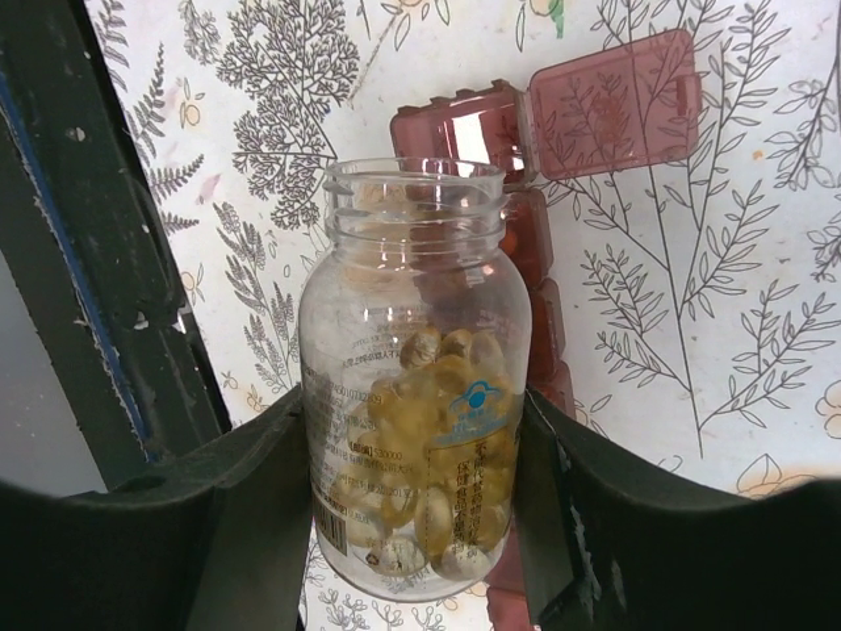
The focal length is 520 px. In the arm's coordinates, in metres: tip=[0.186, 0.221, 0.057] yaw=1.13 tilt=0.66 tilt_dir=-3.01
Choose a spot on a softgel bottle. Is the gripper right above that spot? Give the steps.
Softgel bottle: pixel (415, 321)
Spot straight below the gripper: (416, 387)
Gap right in the picture ≈ 0.017 m
Gap up in the picture ≈ 0.036 m
Picture right, in the arm's axes = (cos(yaw), sin(yaw)) = (cos(1.13), sin(1.13)) = (0.427, 0.904)
Picture up, in the arm's axes = (-sin(yaw), cos(yaw)) = (-0.904, 0.427)
Move = gap right × picture right + gap up × picture up = 0.017 × (0.427, 0.904) + 0.036 × (-0.904, 0.427) = (-0.025, 0.031) m
Goal = tip + move = (0.186, 0.221) + (-0.025, 0.031) = (0.161, 0.252) m
Distance to move = √((-0.025)² + 0.031²) = 0.040 m
Lined up (within 0.02 m)? 0.040 ≥ 0.02, so no
